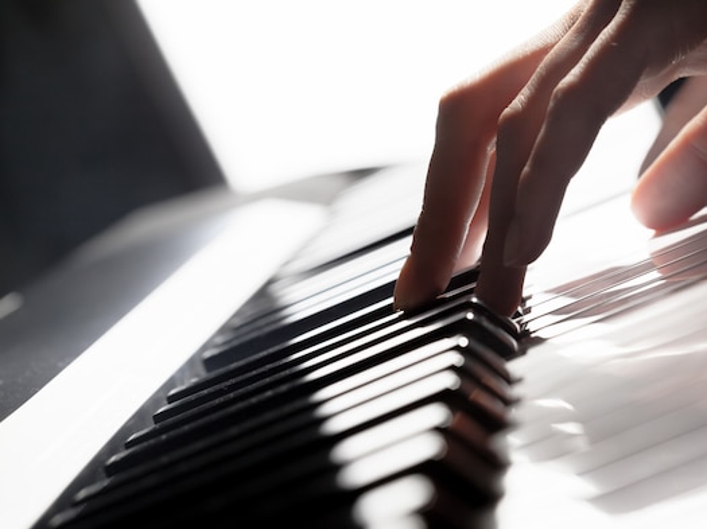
Input: The piano key near (x=327, y=405) — real length? In inches, please. No need to be exact. Just the number.
Output: 3
